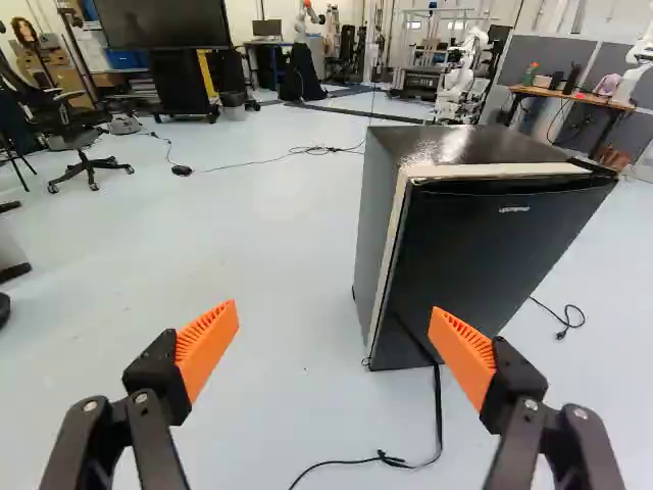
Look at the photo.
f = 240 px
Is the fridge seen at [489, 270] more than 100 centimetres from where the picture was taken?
No.
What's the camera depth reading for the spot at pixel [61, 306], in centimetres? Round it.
Approximately 114 centimetres.
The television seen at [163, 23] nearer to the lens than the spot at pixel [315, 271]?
No.
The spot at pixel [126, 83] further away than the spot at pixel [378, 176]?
Yes.
